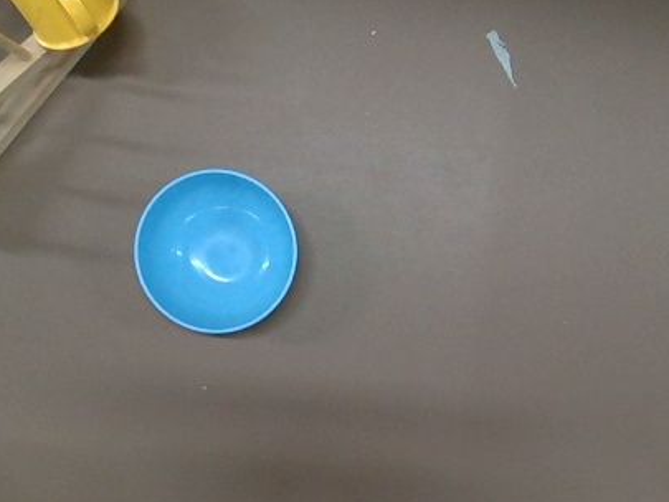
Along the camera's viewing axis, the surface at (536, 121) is 22.5 inches out.
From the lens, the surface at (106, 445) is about 22.8 inches away.
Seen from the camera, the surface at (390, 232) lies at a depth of 22.6 inches.
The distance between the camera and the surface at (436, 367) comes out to 22.4 inches.
